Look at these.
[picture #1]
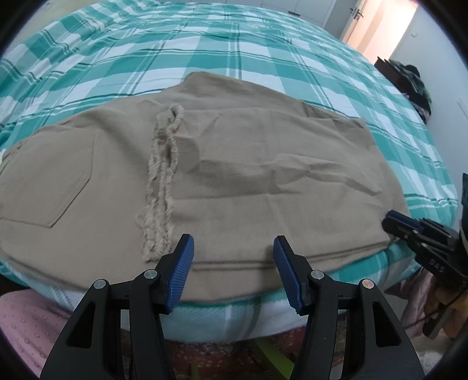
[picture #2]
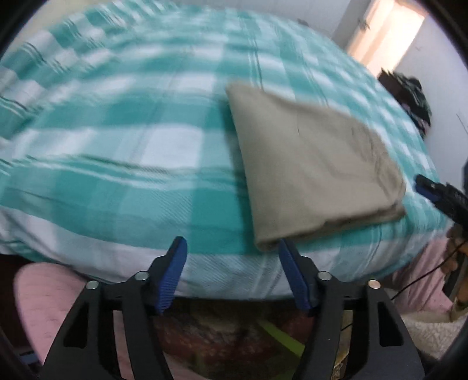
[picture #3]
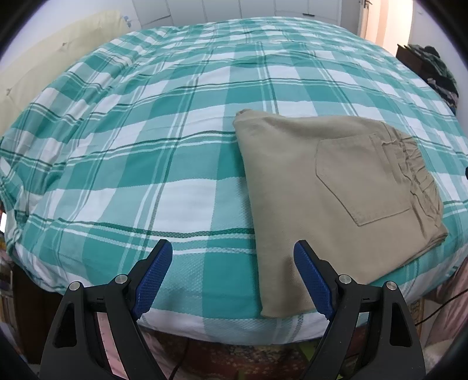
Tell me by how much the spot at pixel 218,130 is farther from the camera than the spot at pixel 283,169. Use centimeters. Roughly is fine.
Estimated 11 cm.
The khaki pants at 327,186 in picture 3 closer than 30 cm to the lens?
yes
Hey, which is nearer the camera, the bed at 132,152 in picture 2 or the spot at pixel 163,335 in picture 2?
The bed at 132,152 in picture 2.
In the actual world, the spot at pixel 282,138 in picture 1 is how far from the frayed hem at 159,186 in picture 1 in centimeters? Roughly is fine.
Around 13 cm, point to point.
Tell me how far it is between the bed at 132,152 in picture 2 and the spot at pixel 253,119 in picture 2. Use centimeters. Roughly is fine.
16 cm or so.
